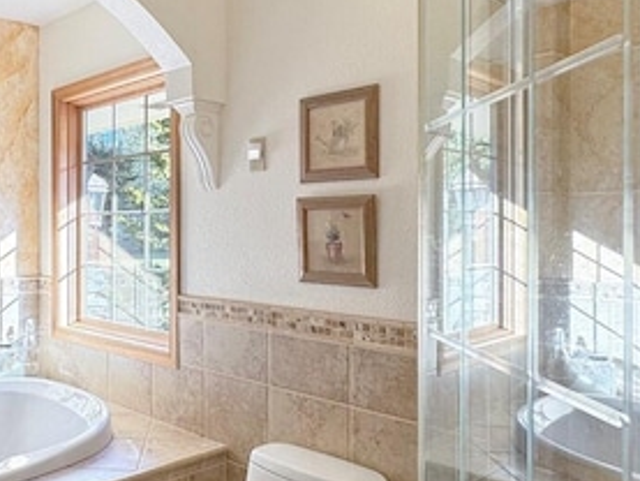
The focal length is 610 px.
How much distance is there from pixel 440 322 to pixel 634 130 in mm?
754

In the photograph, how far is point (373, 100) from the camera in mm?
1932

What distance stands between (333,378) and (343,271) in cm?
34

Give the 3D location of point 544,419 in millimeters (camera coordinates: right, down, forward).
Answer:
(364, 309, 1179)

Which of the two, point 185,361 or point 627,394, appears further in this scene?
point 185,361

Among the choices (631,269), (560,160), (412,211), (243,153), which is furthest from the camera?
(243,153)

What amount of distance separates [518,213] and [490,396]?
0.38 meters

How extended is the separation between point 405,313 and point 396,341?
87mm

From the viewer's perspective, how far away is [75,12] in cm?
284

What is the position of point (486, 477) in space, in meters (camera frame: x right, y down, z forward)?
(0.31, 0.47, 1.34)

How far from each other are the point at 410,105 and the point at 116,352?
171cm

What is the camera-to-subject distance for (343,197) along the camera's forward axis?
78.5 inches

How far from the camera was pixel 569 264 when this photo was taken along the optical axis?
1.10 m

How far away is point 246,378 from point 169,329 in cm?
45

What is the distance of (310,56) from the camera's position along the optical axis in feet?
6.87

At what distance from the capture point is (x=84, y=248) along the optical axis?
3.01 metres

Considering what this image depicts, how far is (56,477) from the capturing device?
185 cm

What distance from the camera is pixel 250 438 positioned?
87.4 inches

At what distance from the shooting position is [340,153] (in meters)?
2.00

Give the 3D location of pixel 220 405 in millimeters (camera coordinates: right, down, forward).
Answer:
(-400, 632, 2308)

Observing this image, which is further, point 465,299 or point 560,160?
point 465,299

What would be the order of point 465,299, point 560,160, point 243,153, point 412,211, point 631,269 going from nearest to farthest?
point 631,269 → point 560,160 → point 465,299 → point 412,211 → point 243,153

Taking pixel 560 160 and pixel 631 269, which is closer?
pixel 631 269
